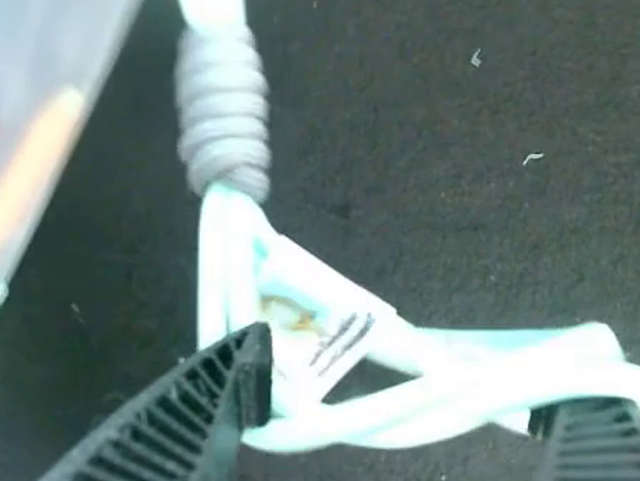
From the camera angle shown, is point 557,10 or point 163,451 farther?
point 557,10

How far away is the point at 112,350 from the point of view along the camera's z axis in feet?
0.989

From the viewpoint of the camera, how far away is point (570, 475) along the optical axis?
0.317 feet

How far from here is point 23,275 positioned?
1.006ft

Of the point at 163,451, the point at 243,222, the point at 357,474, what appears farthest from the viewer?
the point at 357,474

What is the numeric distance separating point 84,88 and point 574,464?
0.917ft

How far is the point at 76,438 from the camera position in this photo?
299 millimetres

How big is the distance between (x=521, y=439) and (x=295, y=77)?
0.629 feet

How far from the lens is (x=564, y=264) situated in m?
0.293

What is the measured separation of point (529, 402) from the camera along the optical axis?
0.115 meters

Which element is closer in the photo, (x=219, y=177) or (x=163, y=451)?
(x=163, y=451)

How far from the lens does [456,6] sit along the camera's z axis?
30.4cm

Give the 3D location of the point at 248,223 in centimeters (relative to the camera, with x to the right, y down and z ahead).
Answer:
(-1.8, -0.4, 16.1)

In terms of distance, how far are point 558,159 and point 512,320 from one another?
0.075 m

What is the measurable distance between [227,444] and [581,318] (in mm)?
222

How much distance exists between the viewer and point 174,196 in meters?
0.305

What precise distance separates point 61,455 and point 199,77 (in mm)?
213

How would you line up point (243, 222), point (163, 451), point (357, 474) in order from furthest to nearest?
point (357, 474), point (243, 222), point (163, 451)

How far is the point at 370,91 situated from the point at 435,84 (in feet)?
0.097

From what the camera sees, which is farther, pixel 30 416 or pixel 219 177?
pixel 30 416

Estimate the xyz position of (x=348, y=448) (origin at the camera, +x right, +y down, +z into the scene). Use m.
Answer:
(0.013, 0.093, 0.292)

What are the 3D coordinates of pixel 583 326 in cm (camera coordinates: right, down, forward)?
(11.5, 3.7, 29.1)

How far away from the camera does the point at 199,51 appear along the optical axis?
0.170m
